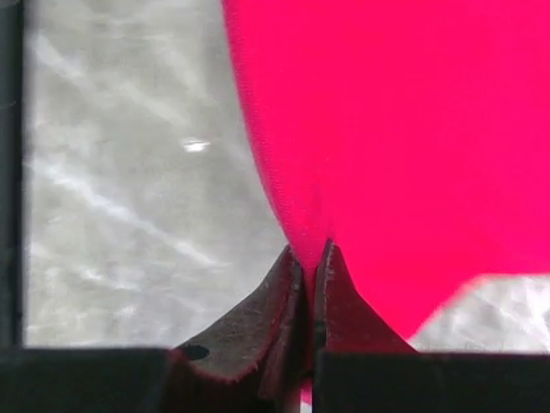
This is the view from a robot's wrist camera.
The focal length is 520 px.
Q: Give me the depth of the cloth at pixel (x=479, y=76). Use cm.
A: 20.4 cm.
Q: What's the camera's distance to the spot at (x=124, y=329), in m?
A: 0.262 m.
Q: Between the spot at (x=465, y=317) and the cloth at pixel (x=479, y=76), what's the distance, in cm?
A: 11.5 cm.
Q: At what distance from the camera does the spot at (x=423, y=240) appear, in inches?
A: 9.0 in.
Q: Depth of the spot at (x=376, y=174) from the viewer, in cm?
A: 22.3 cm.
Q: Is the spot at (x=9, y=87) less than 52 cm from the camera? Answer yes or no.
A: Yes.
